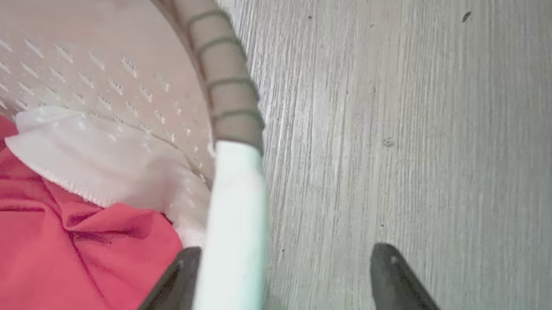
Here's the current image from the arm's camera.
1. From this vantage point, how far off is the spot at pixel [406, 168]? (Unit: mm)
257 millimetres
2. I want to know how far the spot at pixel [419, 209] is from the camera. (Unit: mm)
248 millimetres
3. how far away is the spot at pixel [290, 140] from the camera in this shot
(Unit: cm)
27.0 centimetres
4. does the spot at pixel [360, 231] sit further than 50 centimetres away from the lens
no
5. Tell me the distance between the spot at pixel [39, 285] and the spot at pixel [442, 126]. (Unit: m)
0.238 metres
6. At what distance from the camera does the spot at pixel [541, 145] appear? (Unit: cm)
25.3 centimetres
